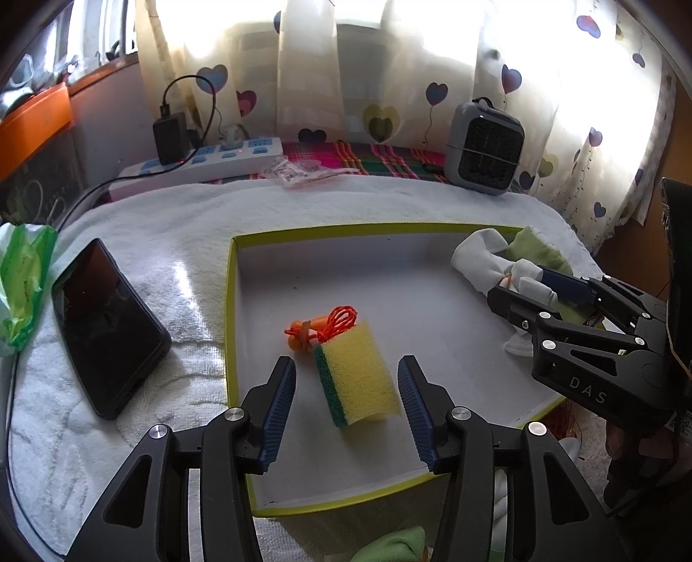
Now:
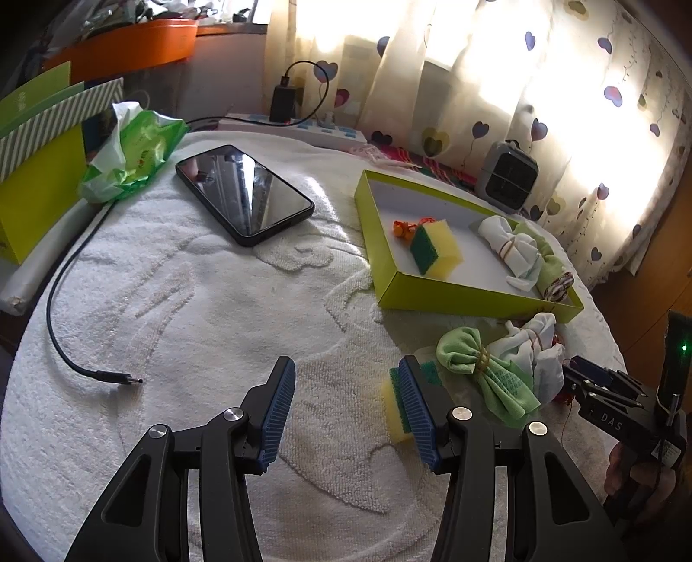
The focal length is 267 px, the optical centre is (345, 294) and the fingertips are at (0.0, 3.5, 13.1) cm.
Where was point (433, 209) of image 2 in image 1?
[372, 251]
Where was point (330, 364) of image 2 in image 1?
out of view
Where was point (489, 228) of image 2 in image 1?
[468, 261]
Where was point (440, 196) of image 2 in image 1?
[376, 231]
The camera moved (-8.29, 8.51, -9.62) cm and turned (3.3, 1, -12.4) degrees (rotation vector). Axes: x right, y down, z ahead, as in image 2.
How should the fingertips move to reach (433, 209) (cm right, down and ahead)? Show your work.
Same point in image 1: (372, 251)
Lens distortion: too large to triangulate
Depth by eye ≈ 28.6 cm
Right of the camera ≈ 10.2 cm
Down from the camera ≈ -9.8 cm
Offset = (right, down, depth) - fingertips = (10.2, -9.8, 28.6) - (0.0, 3.5, 13.1) = (10.2, -13.3, 15.5) cm
Between the fingers? no
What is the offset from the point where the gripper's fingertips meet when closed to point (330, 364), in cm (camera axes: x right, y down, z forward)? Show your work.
Same point in image 1: out of view, so can't triangulate
Depth by eye ≈ 15.0 cm
Right of the camera = (x - centre x) × depth / focal length = (330 - 345) × 15.0 / 267 = -0.8 cm
Down from the camera = (y - centre y) × depth / focal length = (364 - 294) × 15.0 / 267 = 3.9 cm
Offset = (right, down, depth) - fingertips = (-0.8, 3.9, 15.0) - (0.0, 3.5, 13.1) = (-0.8, 0.4, 1.9) cm
Between the fingers? no
